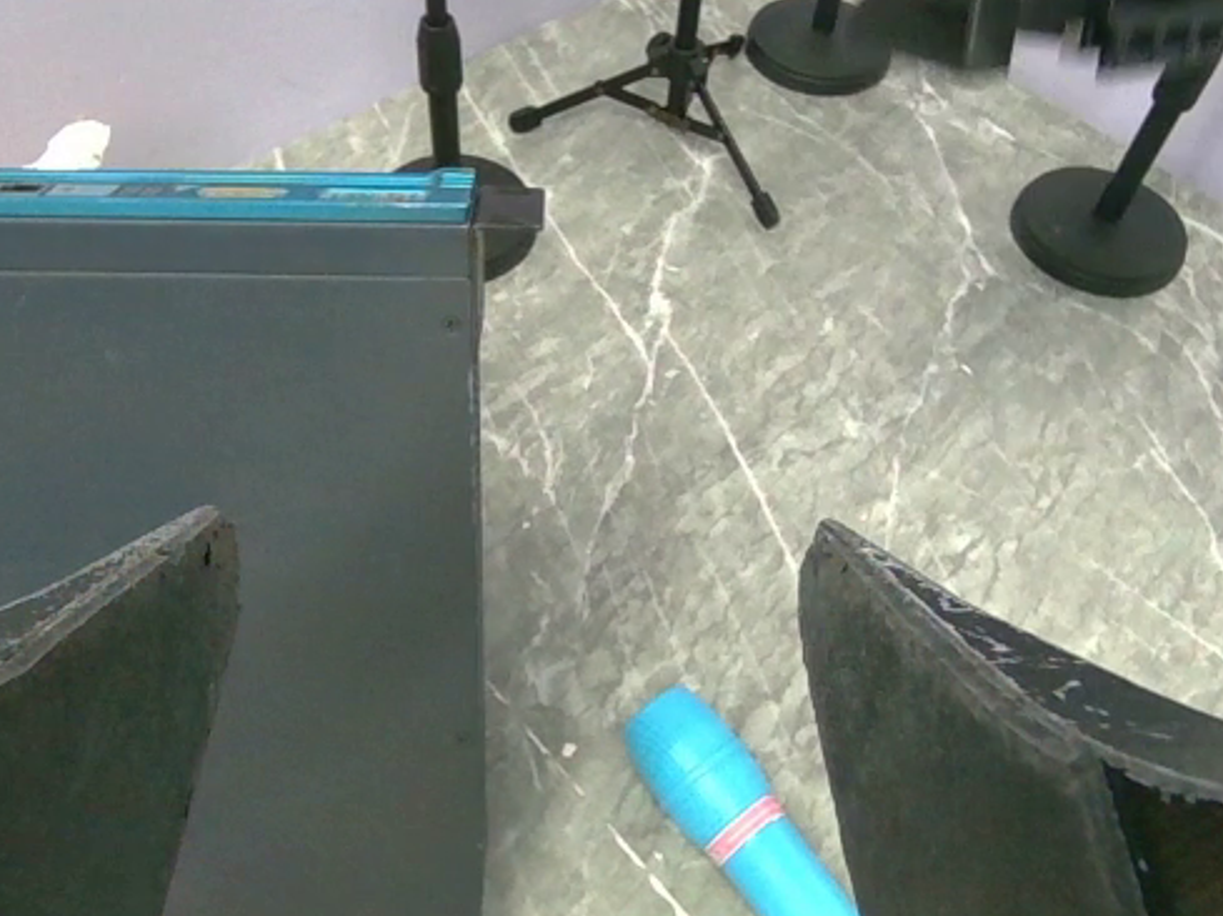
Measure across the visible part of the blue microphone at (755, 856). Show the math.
Actual span ≈ 3.3 cm
Opposite edges: (730, 877), (793, 827)
Span in pixels = sqrt((793 - 730)^2 + (877 - 827)^2) = 80 px
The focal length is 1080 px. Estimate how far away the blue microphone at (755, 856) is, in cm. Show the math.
Distance = focal length * actual span / span in pixels = 1080 * 3.3 / 80 = 44.5 cm
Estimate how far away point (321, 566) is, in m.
0.34
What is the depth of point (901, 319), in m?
0.66
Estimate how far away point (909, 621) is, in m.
0.10
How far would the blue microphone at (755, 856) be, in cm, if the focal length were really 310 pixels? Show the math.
Distance = focal length * actual span / span in pixels = 310 * 3.3 / 80 = 12.8 cm
